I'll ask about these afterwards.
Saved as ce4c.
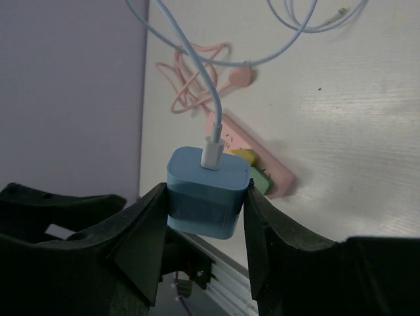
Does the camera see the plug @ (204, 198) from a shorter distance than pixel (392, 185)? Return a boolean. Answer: true
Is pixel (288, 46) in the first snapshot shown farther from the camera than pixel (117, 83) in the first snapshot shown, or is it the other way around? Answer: pixel (117, 83) in the first snapshot shown
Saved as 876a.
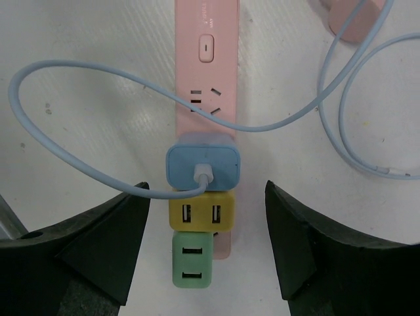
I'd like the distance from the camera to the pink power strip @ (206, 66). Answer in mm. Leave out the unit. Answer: 179
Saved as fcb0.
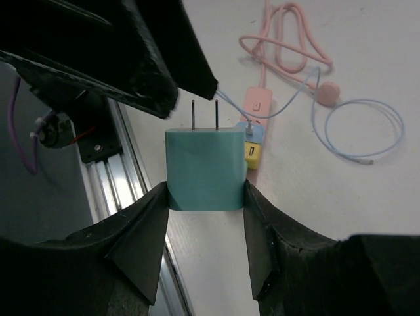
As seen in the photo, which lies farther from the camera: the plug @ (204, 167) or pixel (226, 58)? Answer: pixel (226, 58)
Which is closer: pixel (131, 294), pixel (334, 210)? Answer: pixel (131, 294)
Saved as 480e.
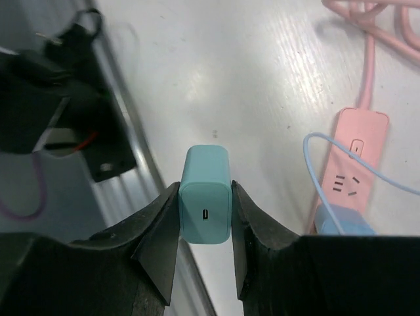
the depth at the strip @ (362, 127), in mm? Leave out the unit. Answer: 242
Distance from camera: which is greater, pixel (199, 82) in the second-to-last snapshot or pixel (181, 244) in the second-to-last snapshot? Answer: pixel (181, 244) in the second-to-last snapshot
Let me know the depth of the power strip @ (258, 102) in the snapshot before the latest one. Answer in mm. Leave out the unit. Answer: 428
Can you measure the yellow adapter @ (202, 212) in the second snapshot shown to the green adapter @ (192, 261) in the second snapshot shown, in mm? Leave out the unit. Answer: 34
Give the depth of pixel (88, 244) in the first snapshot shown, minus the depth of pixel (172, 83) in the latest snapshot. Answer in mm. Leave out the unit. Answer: -250
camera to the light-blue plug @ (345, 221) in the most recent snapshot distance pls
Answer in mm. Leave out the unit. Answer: 218
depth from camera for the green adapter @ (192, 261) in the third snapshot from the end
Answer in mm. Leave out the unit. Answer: 162
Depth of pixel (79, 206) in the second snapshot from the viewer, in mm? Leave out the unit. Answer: 232
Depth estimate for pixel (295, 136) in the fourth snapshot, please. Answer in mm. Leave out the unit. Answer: 284
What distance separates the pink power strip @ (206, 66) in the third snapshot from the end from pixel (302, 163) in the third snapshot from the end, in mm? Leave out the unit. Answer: 114
